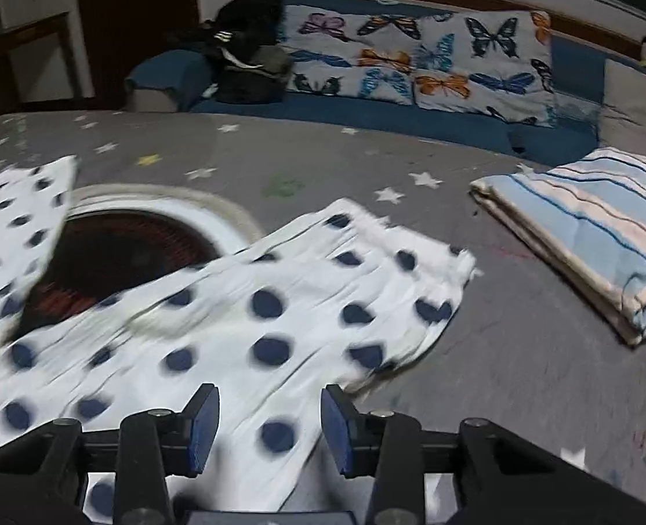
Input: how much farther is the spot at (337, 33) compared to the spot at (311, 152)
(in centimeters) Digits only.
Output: 117.4
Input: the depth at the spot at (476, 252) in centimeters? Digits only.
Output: 30.8
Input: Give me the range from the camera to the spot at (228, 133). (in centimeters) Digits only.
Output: 46.5
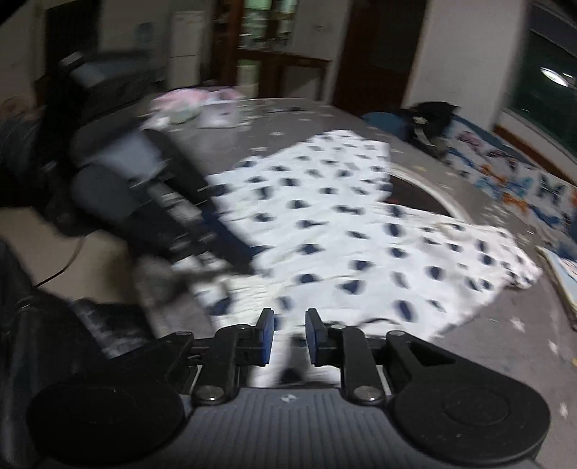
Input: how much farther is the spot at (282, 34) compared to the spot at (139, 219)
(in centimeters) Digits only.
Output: 237.5
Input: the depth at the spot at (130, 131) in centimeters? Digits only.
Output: 17.3
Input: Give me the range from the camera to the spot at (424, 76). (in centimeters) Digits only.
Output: 169.3
